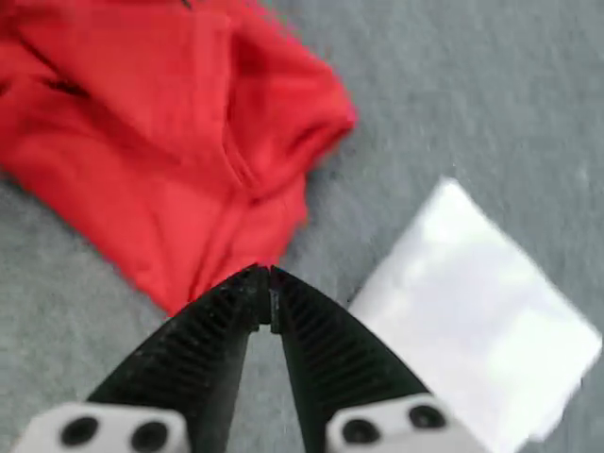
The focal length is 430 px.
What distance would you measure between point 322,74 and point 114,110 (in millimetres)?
95

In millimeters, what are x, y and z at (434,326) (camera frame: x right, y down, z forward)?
(81, 61, 250)

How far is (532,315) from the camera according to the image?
0.266 metres

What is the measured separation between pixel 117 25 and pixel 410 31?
0.155 meters

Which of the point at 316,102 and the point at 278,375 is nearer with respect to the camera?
the point at 316,102

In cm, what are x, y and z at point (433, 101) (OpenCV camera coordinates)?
(8.1, -7.1, 25.5)

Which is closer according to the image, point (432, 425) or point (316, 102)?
point (432, 425)

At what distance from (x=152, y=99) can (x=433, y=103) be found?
0.160 metres

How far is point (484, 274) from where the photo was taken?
25.5 cm

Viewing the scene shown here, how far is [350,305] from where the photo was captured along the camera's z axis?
261mm

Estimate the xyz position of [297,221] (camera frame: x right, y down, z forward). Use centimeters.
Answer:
(0.1, 0.0, 21.8)

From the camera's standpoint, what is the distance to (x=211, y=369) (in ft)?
0.298

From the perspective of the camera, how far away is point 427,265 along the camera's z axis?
0.244 metres

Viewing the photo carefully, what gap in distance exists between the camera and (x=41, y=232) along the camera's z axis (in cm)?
21.7

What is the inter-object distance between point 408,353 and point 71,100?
0.713 feet

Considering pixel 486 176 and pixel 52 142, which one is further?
pixel 486 176

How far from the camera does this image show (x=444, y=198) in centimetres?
24.9

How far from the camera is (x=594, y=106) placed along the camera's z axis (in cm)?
28.3

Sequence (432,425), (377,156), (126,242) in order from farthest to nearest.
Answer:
(377,156) → (126,242) → (432,425)

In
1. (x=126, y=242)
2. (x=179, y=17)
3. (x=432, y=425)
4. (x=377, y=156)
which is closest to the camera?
(x=432, y=425)

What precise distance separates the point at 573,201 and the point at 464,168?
3.48 inches

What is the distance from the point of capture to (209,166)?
0.663 feet

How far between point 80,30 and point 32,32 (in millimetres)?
20
